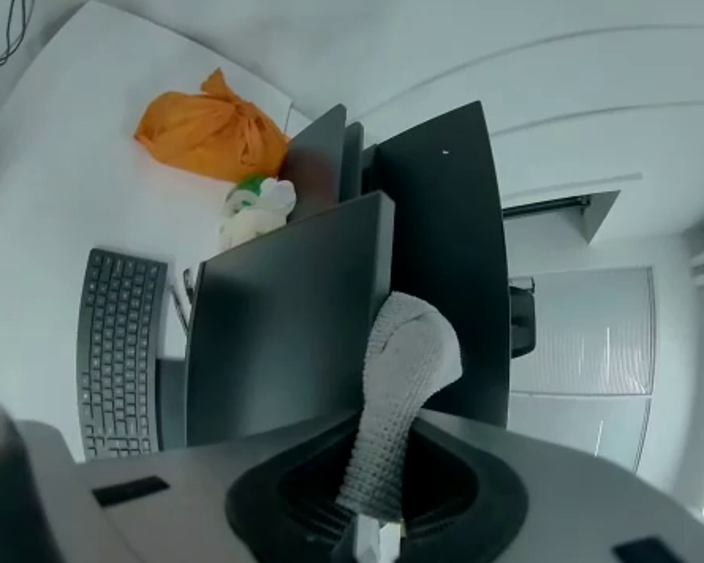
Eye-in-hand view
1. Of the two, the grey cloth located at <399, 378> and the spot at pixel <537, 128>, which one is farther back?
The spot at pixel <537, 128>.
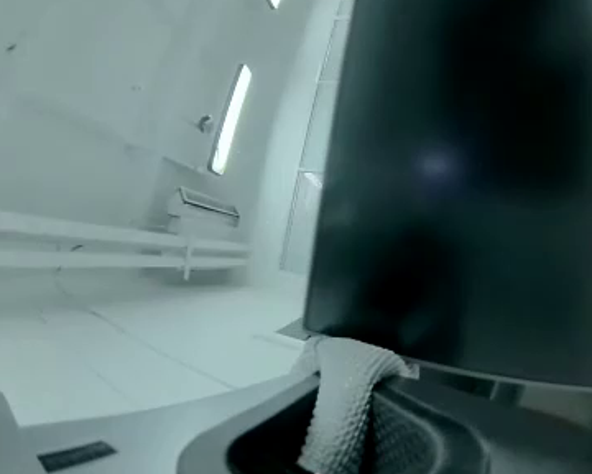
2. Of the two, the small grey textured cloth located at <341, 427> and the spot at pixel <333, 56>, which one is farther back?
The spot at pixel <333, 56>.
